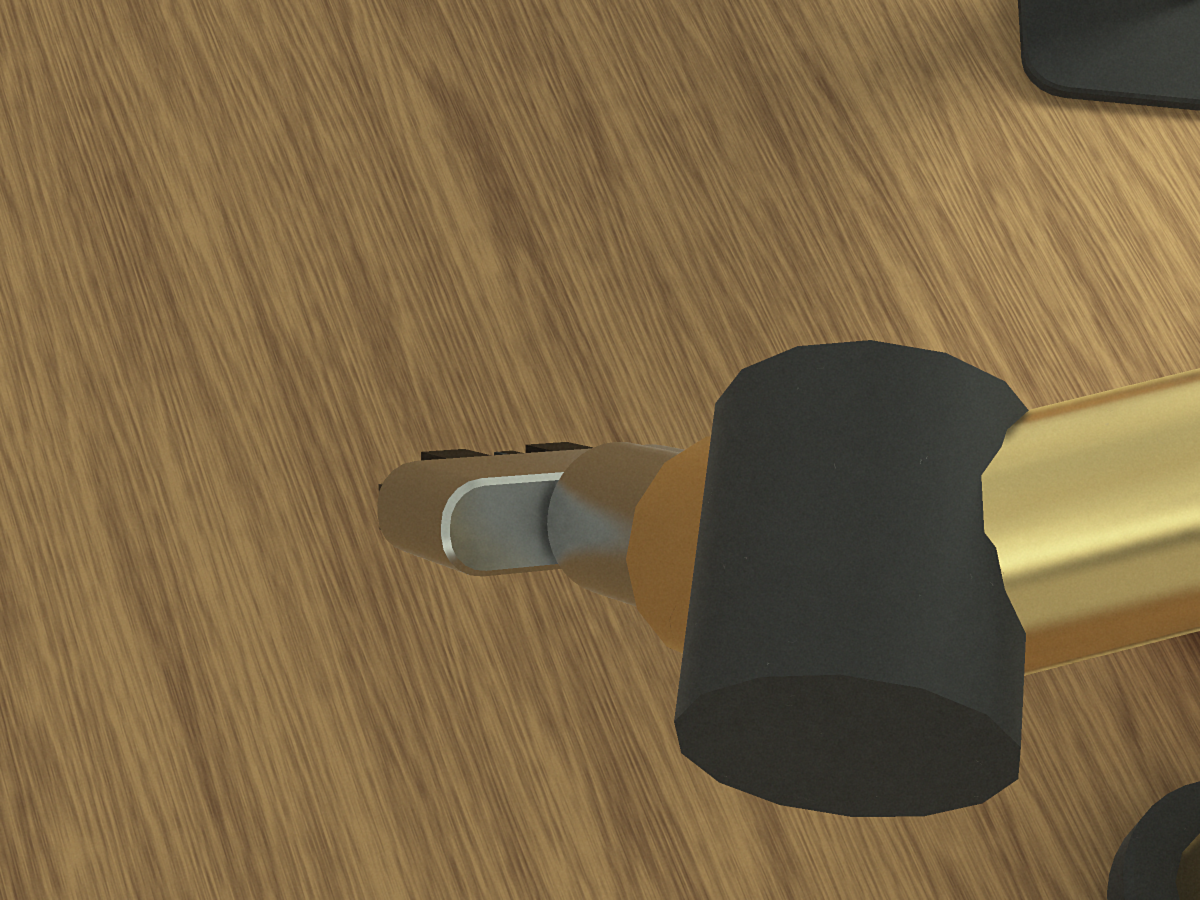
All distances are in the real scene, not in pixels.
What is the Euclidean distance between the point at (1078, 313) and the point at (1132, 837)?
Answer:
0.33m
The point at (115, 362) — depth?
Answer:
1.22m
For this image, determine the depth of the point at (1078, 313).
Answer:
1.29m
